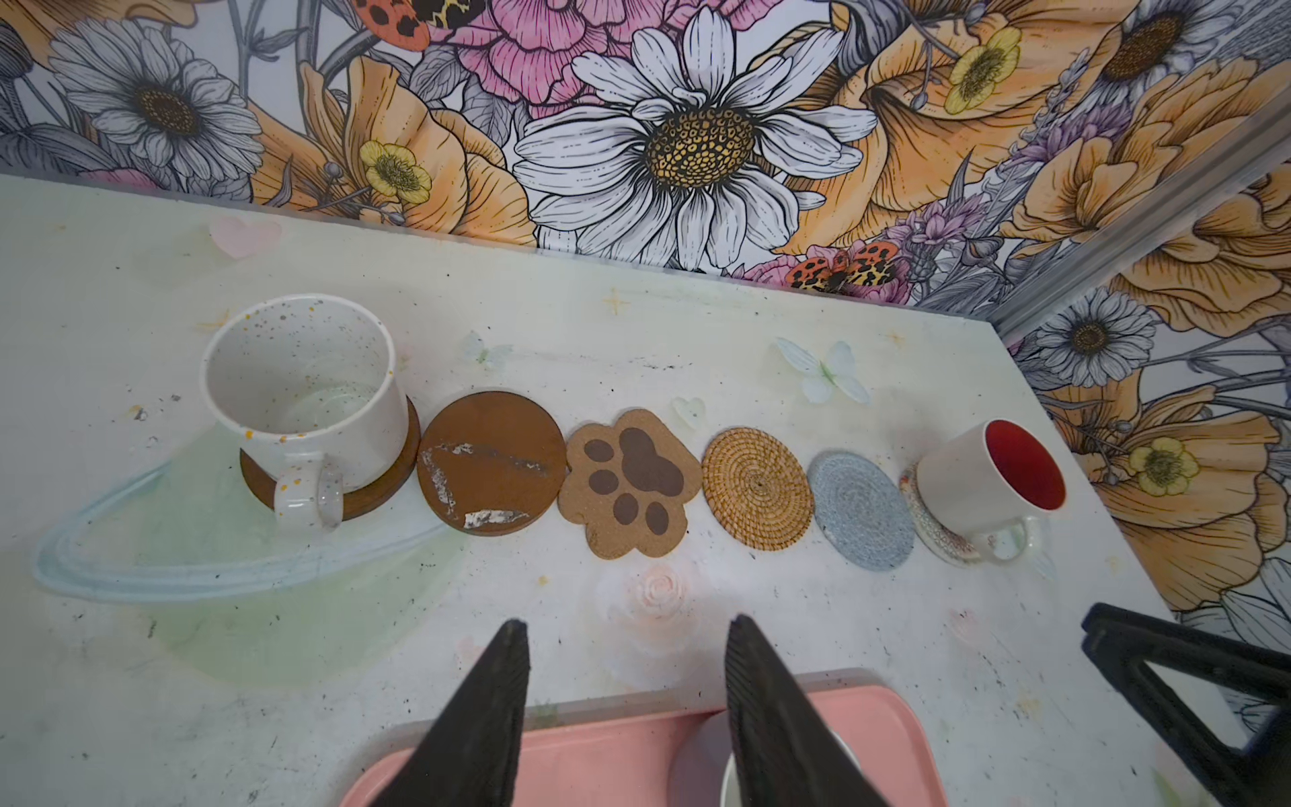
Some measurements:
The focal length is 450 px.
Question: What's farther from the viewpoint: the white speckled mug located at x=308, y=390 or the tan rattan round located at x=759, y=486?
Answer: tan rattan round

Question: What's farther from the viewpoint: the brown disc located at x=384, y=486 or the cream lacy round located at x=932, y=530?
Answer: cream lacy round

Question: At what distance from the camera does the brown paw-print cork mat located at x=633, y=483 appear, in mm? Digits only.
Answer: 373

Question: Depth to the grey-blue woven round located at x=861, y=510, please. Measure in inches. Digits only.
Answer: 16.6

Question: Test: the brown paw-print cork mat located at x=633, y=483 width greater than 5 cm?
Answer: Yes

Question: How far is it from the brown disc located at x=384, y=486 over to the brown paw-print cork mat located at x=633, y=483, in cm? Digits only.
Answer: 18.3

